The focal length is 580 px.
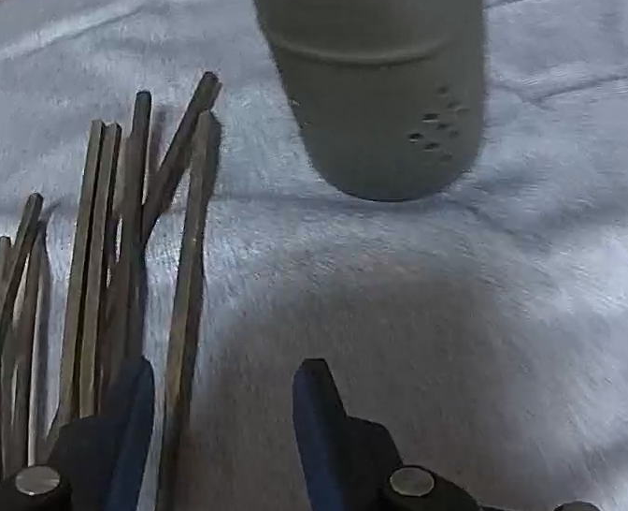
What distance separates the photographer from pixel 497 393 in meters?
0.17

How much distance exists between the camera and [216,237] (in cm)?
21.7

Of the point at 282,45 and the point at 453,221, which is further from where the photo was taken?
the point at 453,221

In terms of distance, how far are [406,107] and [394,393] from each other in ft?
0.29

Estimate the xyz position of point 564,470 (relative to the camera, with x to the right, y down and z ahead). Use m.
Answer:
(0.076, 0.063, 0.150)

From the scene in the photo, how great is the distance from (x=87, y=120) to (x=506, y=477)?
9.88 inches

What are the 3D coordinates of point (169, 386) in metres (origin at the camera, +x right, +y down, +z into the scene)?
(-0.048, 0.045, 0.188)

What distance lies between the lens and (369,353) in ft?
0.60

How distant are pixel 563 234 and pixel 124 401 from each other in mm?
153

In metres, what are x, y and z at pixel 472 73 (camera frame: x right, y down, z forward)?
(0.053, -0.057, 0.176)

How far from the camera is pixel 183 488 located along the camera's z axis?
170 mm

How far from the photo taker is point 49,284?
0.22m

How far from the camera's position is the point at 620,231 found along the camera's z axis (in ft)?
0.60

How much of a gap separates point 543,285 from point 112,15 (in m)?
0.30

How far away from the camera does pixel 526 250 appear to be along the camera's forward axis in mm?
188

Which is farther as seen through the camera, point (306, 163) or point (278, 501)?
point (306, 163)

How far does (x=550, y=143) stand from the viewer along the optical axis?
21.0 centimetres

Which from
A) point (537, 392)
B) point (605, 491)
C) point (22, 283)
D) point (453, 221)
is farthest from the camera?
point (22, 283)

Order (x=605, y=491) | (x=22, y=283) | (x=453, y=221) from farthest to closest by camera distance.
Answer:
(x=22, y=283) → (x=453, y=221) → (x=605, y=491)

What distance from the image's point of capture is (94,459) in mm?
86

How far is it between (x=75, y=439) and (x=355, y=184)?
0.14 meters

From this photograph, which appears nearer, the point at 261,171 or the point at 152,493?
the point at 152,493

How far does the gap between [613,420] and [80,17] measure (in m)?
0.37
